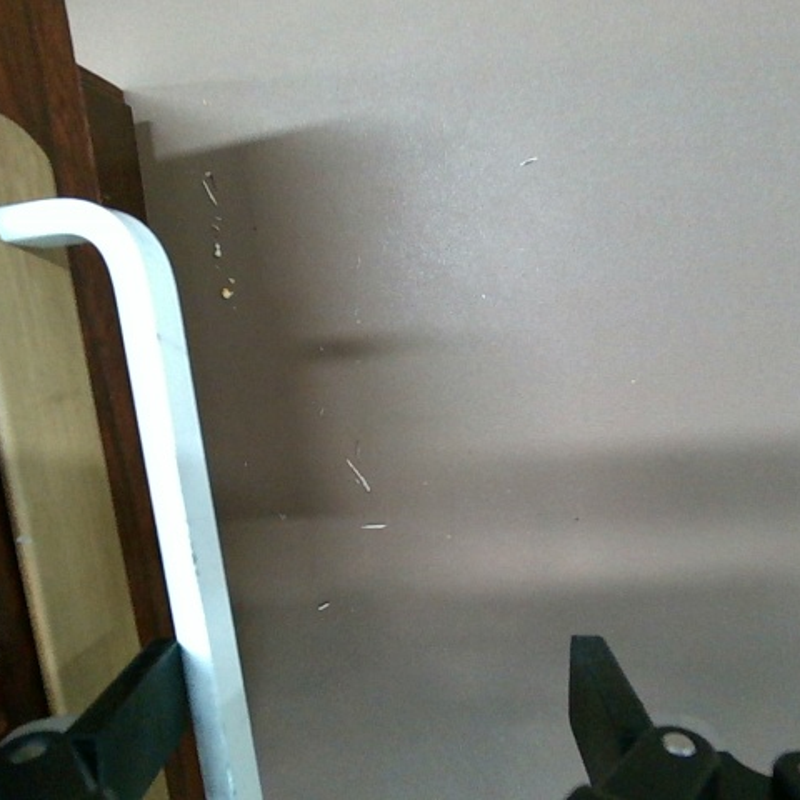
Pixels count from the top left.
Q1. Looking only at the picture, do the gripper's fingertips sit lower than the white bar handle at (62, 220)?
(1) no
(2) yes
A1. (2) yes

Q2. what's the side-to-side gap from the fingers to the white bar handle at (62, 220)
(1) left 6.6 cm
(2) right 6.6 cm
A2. (1) left 6.6 cm

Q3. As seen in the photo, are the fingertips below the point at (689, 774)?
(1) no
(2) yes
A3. (1) no

